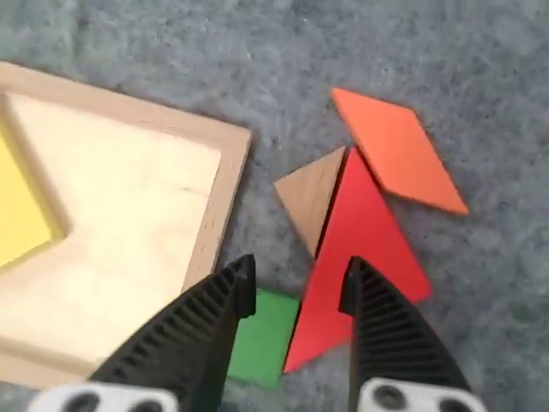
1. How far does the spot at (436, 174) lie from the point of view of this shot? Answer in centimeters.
16.1cm
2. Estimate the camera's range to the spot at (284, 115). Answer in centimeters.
17.1cm
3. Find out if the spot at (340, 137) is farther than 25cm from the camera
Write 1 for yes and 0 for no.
0
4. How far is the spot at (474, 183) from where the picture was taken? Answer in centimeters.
16.8cm
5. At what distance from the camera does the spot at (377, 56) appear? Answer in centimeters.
17.4cm
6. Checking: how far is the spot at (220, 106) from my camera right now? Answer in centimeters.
17.2cm
